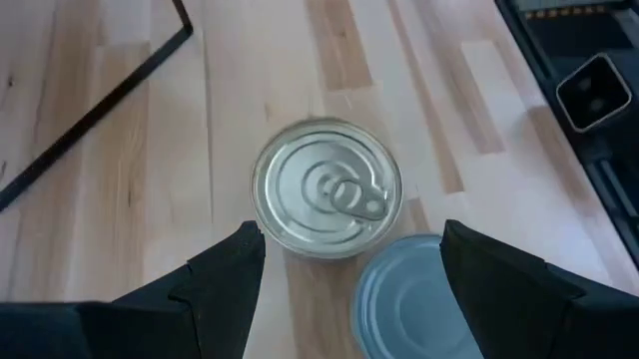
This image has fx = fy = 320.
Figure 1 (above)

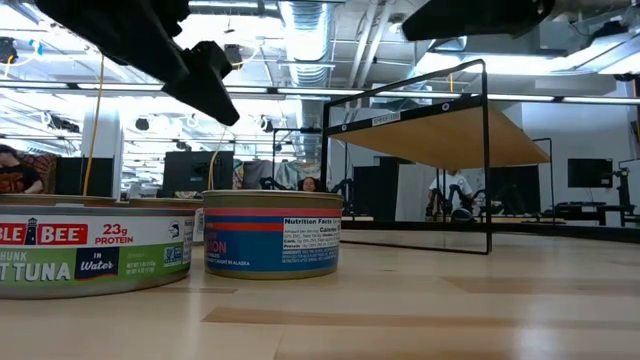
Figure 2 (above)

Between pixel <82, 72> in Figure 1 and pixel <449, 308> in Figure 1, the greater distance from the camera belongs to pixel <82, 72> in Figure 1.
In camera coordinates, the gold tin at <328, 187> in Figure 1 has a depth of 0.184 meters.
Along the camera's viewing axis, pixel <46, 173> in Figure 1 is 0.217 meters out.
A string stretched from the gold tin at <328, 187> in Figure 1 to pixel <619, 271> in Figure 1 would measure 0.200 meters.
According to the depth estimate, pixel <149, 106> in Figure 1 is 0.242 meters from the camera.
